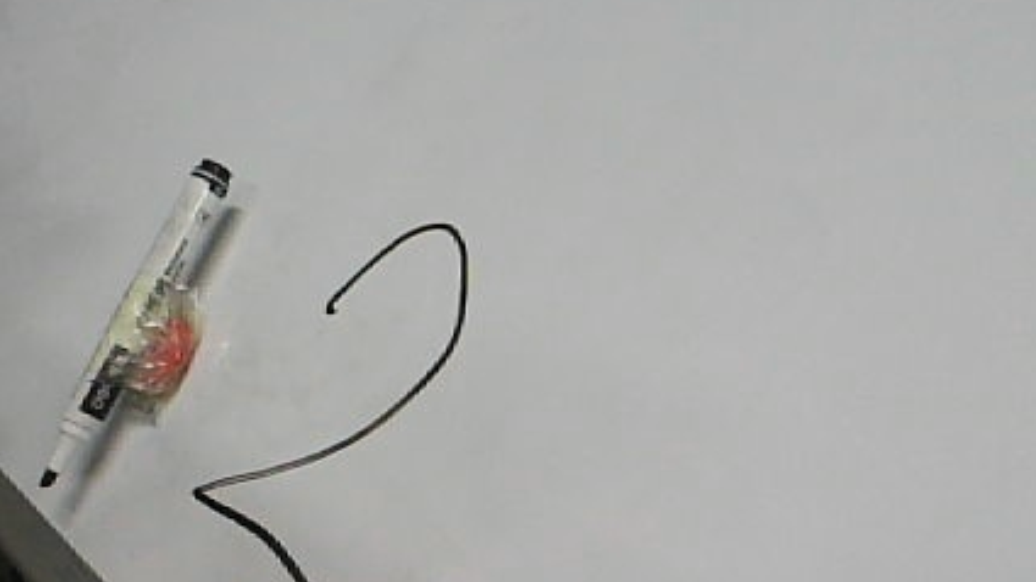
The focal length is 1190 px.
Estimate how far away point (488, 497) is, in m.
0.34
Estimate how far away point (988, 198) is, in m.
0.29
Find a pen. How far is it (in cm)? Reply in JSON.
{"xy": [140, 356], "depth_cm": 44.0}
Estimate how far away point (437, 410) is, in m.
0.37
